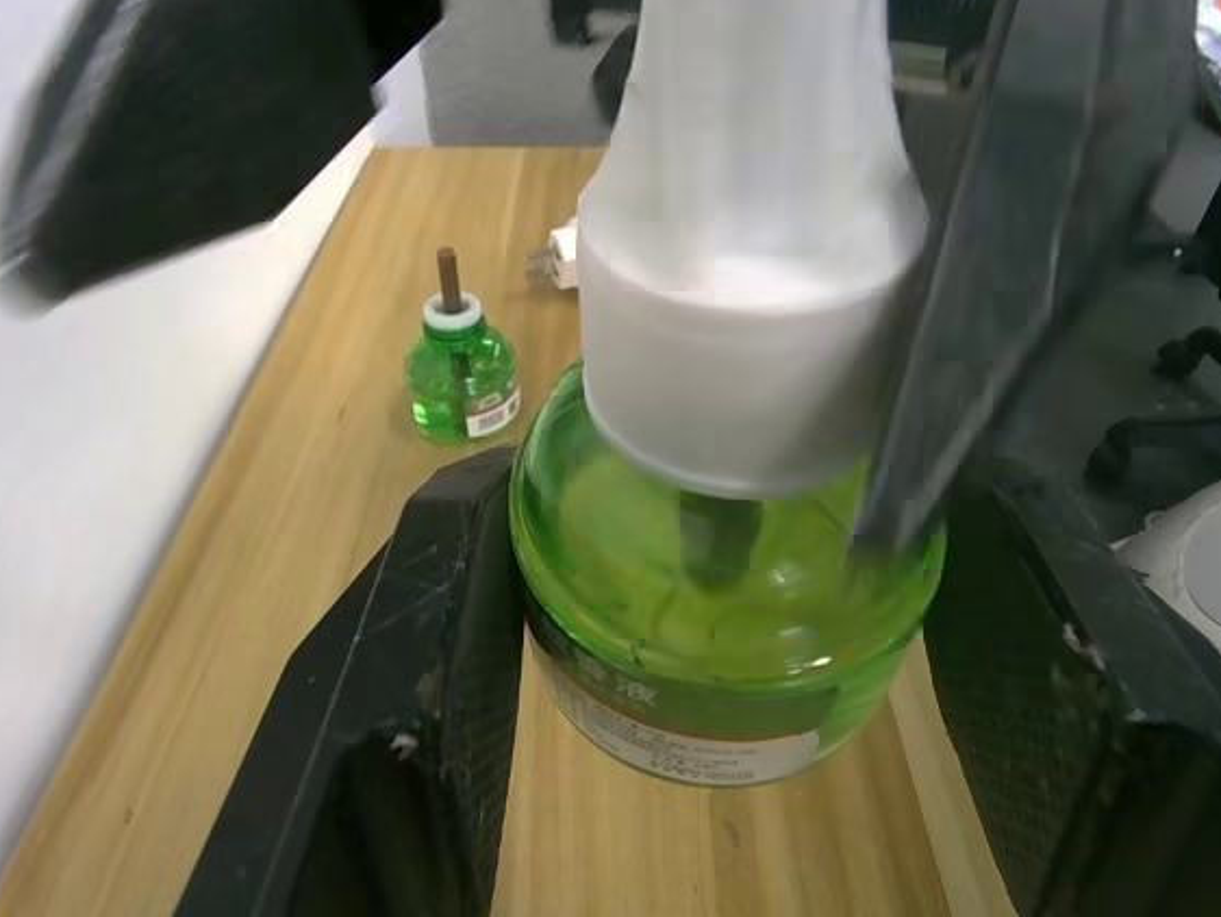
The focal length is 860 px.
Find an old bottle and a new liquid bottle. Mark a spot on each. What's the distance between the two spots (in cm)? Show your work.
Old bottle: pixel (463, 368), depth ≈ 32.4 cm
New liquid bottle: pixel (720, 589), depth ≈ 6.9 cm
Offset across the image ≈ 8.0 cm
Depth offset = 32.4 - 6.9 = 25.5 cm
Total distance = √(offset across the image² + depth offset²) = √(8.0² + 25.5²) = 26.7 cm
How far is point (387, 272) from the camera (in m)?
0.45
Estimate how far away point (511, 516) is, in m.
0.08
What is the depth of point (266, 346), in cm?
38.9
